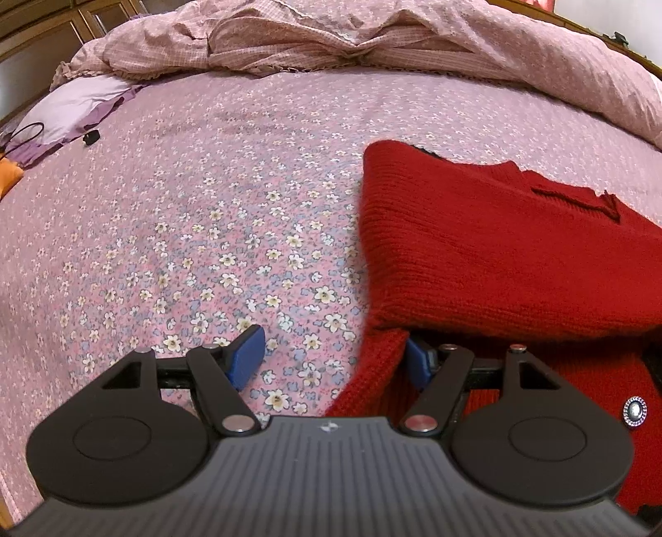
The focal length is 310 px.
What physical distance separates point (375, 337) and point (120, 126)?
1.684ft

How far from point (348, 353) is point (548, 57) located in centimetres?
64.5

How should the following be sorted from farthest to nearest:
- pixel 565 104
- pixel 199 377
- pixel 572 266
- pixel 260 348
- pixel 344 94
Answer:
pixel 565 104, pixel 344 94, pixel 572 266, pixel 260 348, pixel 199 377

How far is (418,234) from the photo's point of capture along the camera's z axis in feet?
0.535

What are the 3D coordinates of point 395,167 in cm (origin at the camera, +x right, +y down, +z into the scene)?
(4.2, -6.0, 19.4)

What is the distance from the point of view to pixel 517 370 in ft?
0.254

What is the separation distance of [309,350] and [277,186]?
0.475 ft

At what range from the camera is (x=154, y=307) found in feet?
0.562

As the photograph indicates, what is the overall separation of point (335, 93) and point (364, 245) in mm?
329

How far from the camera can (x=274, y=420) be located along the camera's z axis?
61mm

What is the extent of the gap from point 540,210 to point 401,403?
0.550ft

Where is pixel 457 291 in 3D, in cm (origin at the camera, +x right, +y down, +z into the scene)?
(6.2, 1.5, 14.2)

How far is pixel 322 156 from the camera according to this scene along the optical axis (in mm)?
279

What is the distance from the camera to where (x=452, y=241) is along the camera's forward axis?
0.162 metres

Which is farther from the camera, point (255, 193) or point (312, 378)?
point (255, 193)

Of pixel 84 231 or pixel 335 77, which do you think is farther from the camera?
pixel 335 77

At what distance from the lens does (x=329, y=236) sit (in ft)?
0.688

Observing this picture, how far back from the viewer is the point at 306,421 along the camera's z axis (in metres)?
0.061

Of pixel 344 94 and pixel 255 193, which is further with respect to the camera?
pixel 344 94

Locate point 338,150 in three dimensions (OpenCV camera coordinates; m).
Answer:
(0.008, -0.106, 0.286)

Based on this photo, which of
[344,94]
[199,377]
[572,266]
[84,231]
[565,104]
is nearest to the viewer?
[199,377]

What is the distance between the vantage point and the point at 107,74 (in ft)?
1.745

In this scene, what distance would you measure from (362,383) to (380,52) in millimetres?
561
